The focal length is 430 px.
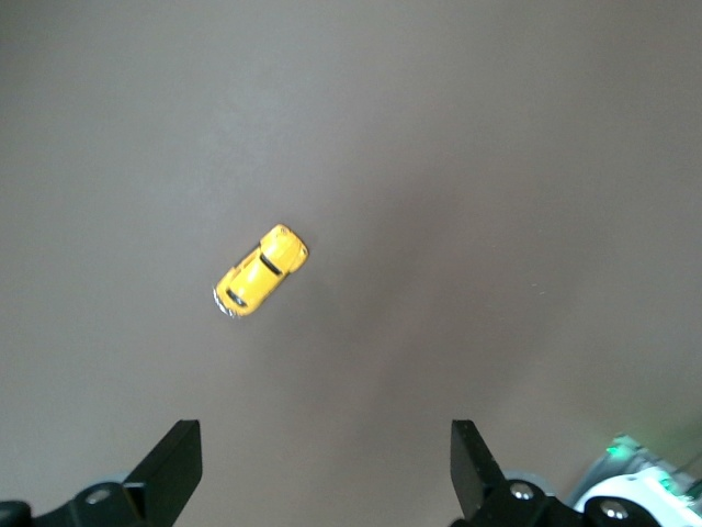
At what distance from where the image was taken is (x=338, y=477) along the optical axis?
0.53 m

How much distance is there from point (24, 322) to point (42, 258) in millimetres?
71

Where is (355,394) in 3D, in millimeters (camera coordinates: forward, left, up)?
(509, -2, -151)

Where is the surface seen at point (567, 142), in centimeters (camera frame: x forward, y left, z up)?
(48.7, -24.6, 14.5)

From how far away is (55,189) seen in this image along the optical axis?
416 millimetres

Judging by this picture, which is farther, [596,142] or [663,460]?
[663,460]

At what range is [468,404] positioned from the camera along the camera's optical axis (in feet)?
1.75

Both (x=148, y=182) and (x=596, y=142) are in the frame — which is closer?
(x=148, y=182)

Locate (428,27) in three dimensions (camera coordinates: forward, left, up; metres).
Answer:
(0.439, -0.077, 0.250)

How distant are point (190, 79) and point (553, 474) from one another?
0.66m

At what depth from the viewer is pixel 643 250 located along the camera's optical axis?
20.85 inches

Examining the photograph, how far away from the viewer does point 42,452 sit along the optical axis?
464 millimetres

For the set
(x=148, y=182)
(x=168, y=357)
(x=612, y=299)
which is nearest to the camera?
(x=148, y=182)

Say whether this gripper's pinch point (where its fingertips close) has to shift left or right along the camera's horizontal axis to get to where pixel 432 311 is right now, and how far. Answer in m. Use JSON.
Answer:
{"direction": "right", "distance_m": 0.103}

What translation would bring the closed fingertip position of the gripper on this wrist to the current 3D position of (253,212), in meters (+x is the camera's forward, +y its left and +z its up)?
(0.286, 0.096, 0.121)

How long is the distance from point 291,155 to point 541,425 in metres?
0.47

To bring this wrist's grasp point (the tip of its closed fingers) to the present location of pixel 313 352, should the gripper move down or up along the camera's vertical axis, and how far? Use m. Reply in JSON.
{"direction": "down", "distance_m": 0.035}

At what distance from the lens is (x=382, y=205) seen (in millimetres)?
469

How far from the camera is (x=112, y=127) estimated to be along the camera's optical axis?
1.355 ft

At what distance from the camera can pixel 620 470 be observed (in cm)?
58.9

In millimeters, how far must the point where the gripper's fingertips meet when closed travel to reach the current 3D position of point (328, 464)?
400

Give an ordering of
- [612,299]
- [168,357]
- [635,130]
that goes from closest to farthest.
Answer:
[168,357], [635,130], [612,299]

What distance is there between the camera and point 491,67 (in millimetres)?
457

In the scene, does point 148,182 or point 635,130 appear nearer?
point 148,182

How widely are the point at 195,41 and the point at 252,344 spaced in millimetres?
316

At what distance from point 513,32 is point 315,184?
10.61 inches

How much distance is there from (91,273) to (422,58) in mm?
411
